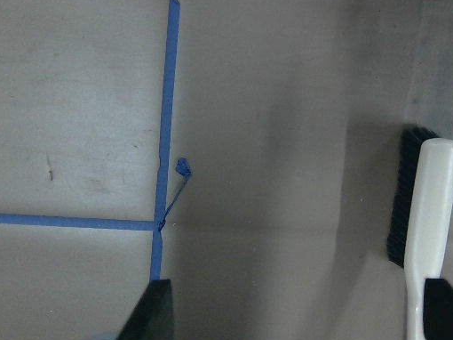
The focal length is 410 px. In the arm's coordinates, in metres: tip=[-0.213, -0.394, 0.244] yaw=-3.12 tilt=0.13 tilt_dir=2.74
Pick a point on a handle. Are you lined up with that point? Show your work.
Handle: pixel (439, 159)
Where the gripper would land: (250, 157)
Offset right in the image ≈ 0.167 m
Offset up in the image ≈ 0.003 m
Image right, in the arm's axes = (cos(yaw), sin(yaw)) = (cos(-3.12), sin(-3.12)) = (-1.000, -0.022)
Image up, in the arm's axes = (-sin(yaw), cos(yaw)) = (0.022, -1.000)
Move = offset right × image right + offset up × image up = 0.167 × (-1.000, -0.022) + 0.003 × (0.022, -1.000) = (-0.167, -0.007) m
New position = tip + move = (-0.213, -0.394) + (-0.167, -0.007) = (-0.380, -0.401) m
Length of the move = √((-0.167)² + (-0.007)²) = 0.167 m
Lined up (within 0.02 m)? 0.167 ≥ 0.02, so no
